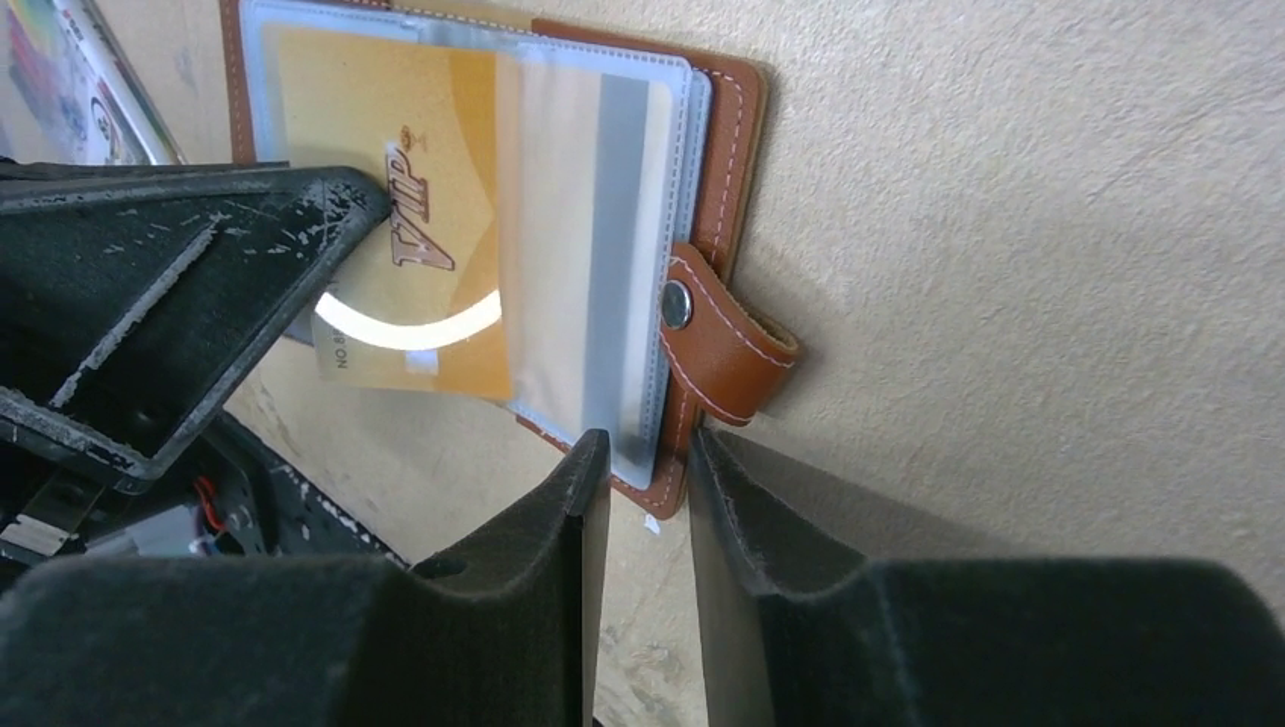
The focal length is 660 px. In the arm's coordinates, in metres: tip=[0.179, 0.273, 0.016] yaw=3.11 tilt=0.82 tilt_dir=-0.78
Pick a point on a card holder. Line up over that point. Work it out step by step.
Card holder: at (720, 362)
Where the gripper would land: (647, 441)
Error right in the picture ≈ 0.023 m
Error up in the picture ≈ 0.026 m
Picture right, in the arm's axes = (cos(yaw), sin(yaw)) = (cos(3.11), sin(3.11)) = (-1.000, 0.032)
Picture up, in the arm's axes = (-sin(yaw), cos(yaw)) = (-0.032, -1.000)
Move = error right × picture right + error up × picture up = 0.023 × (-1.000, 0.032) + 0.026 × (-0.032, -1.000) = (-0.024, -0.025) m
Goal = tip + move = (0.179, 0.273) + (-0.024, -0.025) = (0.155, 0.248) m
Distance to move = √((-0.024)² + (-0.025)²) = 0.035 m
Lined up already (within 0.02 m)? 0.035 ≥ 0.02, so no
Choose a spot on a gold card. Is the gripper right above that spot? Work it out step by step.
Gold card: at (385, 99)
Where the gripper would land: (647, 441)
Error right in the picture ≈ -0.062 m
Error up in the picture ≈ 0.073 m
Picture right, in the arm's axes = (cos(yaw), sin(yaw)) = (cos(3.11), sin(3.11)) = (-1.000, 0.032)
Picture up, in the arm's axes = (-sin(yaw), cos(yaw)) = (-0.032, -1.000)
Move = error right × picture right + error up × picture up = -0.062 × (-1.000, 0.032) + 0.073 × (-0.032, -1.000) = (0.060, -0.075) m
Goal = tip + move = (0.179, 0.273) + (0.060, -0.075) = (0.239, 0.198) m
Distance to move = √(0.060² + (-0.075)²) = 0.096 m
Lined up (within 0.02 m)? 0.096 ≥ 0.02, so no
